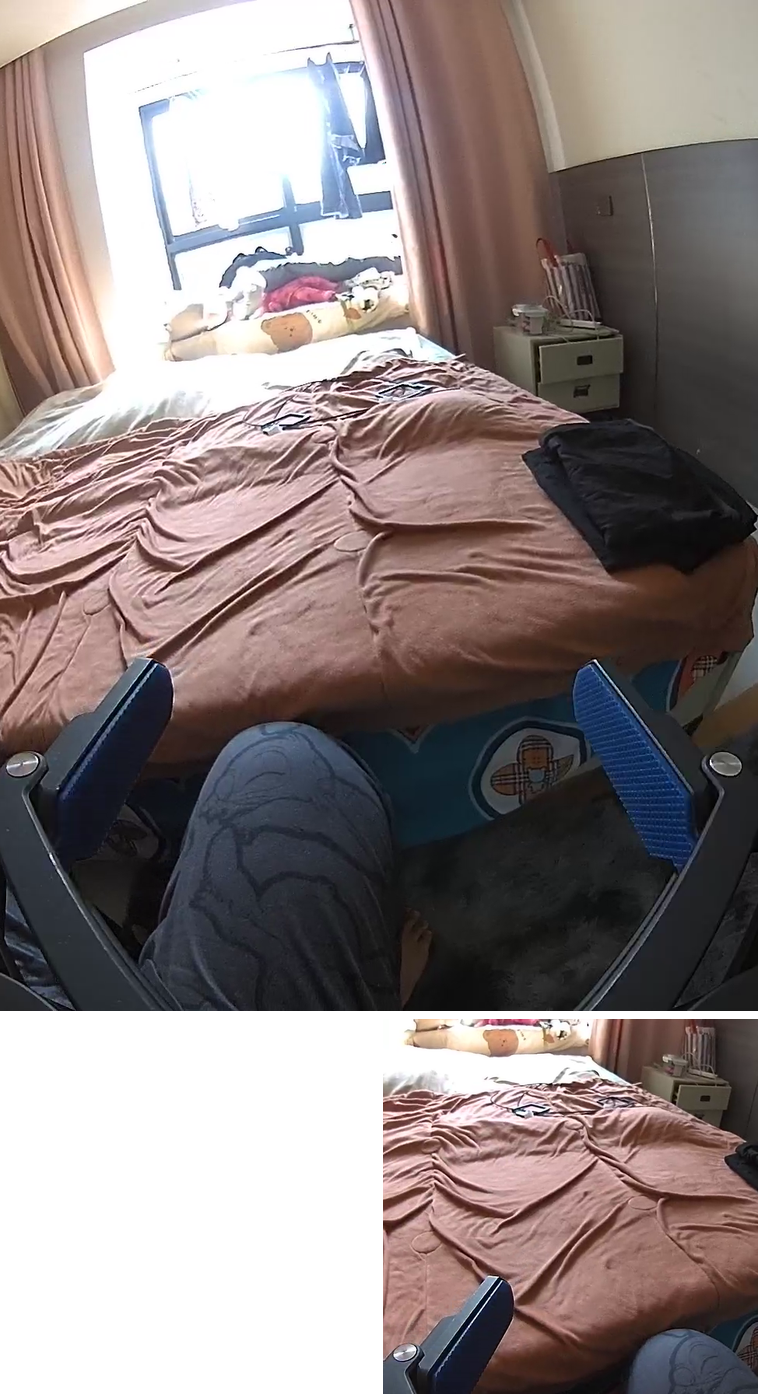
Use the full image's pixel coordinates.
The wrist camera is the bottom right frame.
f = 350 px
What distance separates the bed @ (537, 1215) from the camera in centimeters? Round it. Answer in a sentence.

Seen from the camera, the bed @ (537, 1215) lies at a depth of 60 centimeters.

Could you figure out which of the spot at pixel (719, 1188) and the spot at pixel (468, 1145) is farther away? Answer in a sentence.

Comparing how far the spot at pixel (719, 1188) and the spot at pixel (468, 1145) are from the camera, the farther is the spot at pixel (468, 1145).

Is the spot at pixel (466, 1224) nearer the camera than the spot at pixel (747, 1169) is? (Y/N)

Y

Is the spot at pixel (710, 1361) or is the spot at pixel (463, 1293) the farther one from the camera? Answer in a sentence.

As for the spot at pixel (710, 1361) and the spot at pixel (463, 1293), the farther away is the spot at pixel (463, 1293).

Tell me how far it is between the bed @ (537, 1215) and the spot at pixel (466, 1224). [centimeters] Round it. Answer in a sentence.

A string stretched from the bed @ (537, 1215) to the spot at pixel (466, 1224) would measure 13 centimeters.

